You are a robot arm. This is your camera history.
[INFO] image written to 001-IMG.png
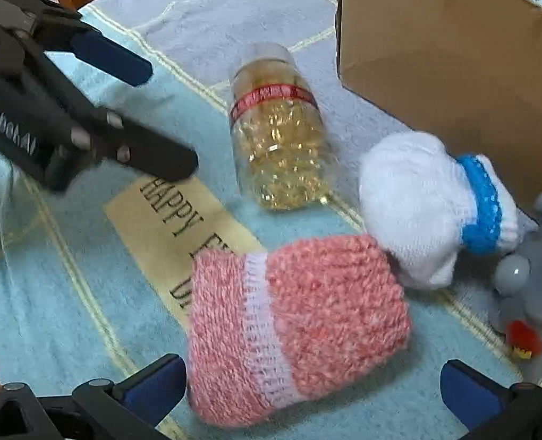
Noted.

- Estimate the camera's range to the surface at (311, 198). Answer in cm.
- From the viewpoint of this photo, the surface at (311, 198) is 18.8 cm away.
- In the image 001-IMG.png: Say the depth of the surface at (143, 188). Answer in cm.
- The scene depth at the surface at (143, 188) is 21.3 cm.
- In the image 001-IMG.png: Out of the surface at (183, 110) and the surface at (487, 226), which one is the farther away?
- Of the surface at (183, 110) and the surface at (487, 226), the one farther from the camera is the surface at (183, 110).
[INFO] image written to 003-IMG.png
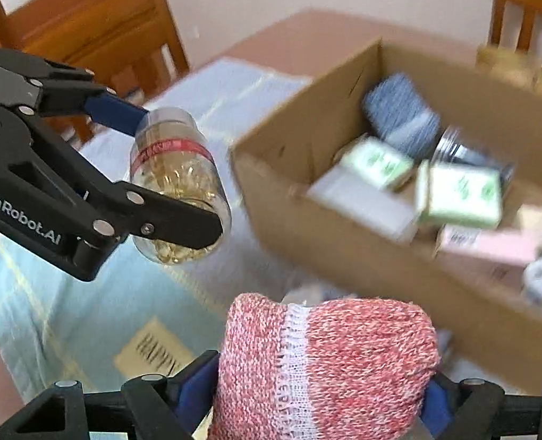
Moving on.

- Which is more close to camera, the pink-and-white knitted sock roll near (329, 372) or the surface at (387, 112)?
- In the comparison between the pink-and-white knitted sock roll near (329, 372) and the surface at (387, 112), the closer to the camera is the pink-and-white knitted sock roll near (329, 372).
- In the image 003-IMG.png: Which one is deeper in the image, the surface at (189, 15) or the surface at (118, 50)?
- Between the surface at (118, 50) and the surface at (189, 15), the greater distance from the camera belongs to the surface at (189, 15).
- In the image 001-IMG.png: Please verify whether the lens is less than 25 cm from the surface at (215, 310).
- Yes
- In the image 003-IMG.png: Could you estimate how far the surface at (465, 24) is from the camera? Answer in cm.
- The surface at (465, 24) appears at a camera distance of 96.7 cm.
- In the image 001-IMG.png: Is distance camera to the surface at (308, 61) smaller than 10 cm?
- No
